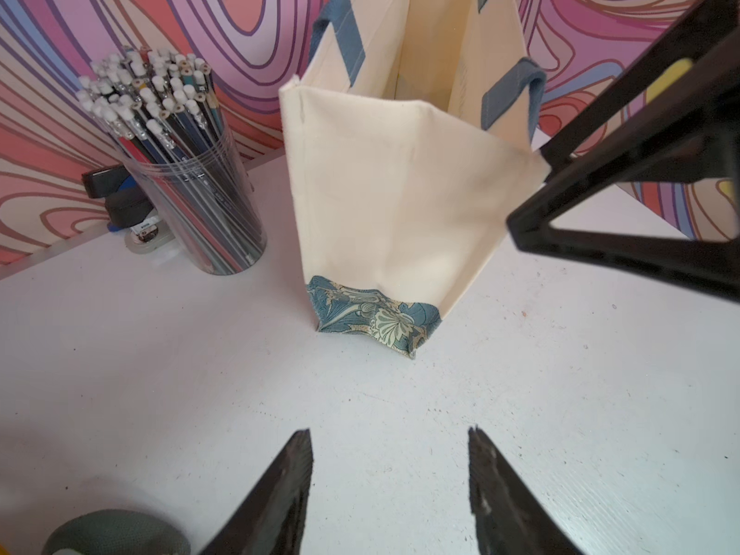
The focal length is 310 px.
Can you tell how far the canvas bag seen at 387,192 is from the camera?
Around 17.3 cm
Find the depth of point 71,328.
Around 32.6 cm
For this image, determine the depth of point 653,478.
Around 29.1 cm
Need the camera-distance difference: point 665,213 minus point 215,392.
Around 20.6 cm
